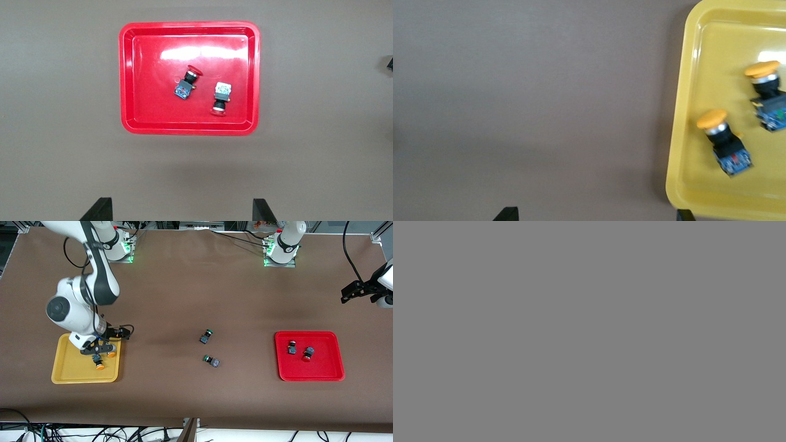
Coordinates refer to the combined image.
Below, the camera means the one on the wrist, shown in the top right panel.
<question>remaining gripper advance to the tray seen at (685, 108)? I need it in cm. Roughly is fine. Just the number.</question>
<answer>16</answer>
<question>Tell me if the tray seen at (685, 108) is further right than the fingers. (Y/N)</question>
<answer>Y</answer>
